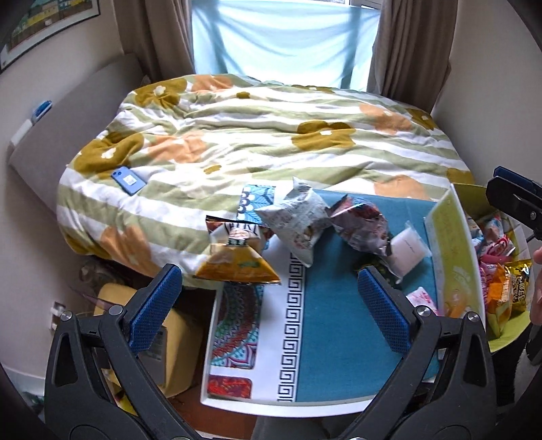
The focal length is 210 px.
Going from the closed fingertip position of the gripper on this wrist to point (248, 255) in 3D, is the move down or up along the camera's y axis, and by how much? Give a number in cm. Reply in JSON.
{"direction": "down", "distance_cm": 3.0}

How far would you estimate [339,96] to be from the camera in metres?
1.013

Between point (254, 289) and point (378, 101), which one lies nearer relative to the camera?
point (254, 289)

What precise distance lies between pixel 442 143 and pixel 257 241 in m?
1.198

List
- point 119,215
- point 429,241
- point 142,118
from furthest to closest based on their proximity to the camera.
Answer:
1. point 142,118
2. point 119,215
3. point 429,241

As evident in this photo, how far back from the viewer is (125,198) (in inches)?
25.23

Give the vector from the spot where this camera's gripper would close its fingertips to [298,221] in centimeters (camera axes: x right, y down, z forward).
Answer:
(4.2, -1.3, 19.0)

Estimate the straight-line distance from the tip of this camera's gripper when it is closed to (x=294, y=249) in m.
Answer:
0.205

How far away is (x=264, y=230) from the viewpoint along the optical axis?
1.087 ft

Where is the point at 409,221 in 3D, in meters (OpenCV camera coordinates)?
(0.310, 0.030, 0.394)

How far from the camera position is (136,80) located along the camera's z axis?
95.4 centimetres

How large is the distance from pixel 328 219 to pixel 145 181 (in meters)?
0.697

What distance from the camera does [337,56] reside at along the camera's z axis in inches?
41.73

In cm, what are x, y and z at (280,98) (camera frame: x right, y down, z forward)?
(4.9, -57.5, 99.0)

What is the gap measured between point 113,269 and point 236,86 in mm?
1270

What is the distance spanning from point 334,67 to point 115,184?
1.429m

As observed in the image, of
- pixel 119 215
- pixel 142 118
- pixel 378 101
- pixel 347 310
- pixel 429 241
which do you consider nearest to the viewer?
pixel 347 310

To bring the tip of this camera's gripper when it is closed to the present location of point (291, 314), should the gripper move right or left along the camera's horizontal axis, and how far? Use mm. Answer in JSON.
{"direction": "right", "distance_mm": 33}

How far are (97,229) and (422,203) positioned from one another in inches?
41.07

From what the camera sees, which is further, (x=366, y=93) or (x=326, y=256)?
(x=366, y=93)

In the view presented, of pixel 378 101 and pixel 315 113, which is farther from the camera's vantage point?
pixel 378 101

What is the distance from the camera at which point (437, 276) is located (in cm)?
29.4

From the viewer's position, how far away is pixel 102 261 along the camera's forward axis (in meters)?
0.852

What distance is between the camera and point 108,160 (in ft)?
2.173

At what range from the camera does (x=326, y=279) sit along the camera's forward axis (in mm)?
336

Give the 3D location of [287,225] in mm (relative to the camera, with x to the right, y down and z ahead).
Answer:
(26, 28, 324)

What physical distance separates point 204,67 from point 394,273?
1.578 m
